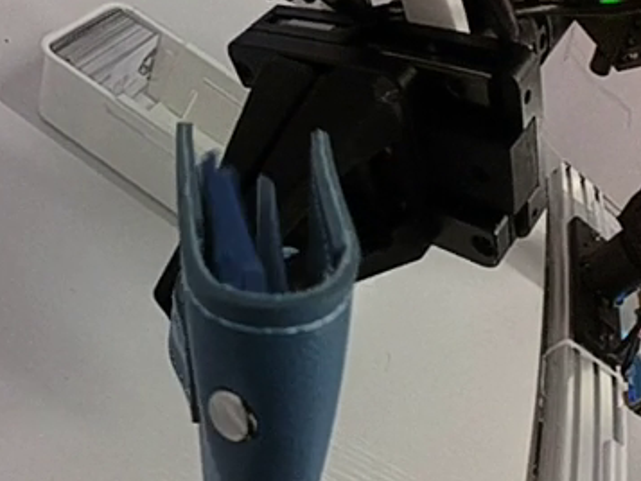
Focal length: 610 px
Could you check if the surface at <4, 271> is closer to the camera than 50 centimetres? Answer yes or no. Yes.
If you measured from the camera, would the surface at <162, 69> or the surface at <245, 413> be closer? surface at <245, 413>
Between the surface at <13, 467> and the surface at <243, 13>, what's the distance? (in cm) 50.7
